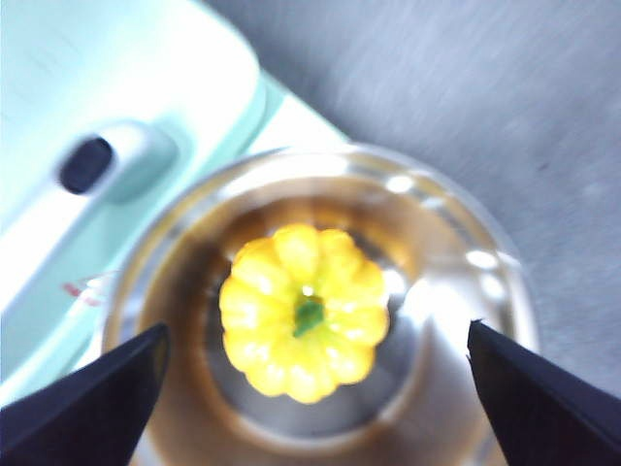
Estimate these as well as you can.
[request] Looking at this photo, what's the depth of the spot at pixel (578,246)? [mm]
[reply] 305 mm
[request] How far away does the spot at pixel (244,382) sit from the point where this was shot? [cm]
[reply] 22.9 cm
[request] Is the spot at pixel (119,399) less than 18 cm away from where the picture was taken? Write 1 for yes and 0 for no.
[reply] 1
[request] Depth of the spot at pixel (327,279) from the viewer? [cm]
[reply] 18.5 cm
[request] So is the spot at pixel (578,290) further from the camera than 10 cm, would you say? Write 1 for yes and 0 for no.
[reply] 1
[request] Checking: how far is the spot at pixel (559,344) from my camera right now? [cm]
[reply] 30.1 cm
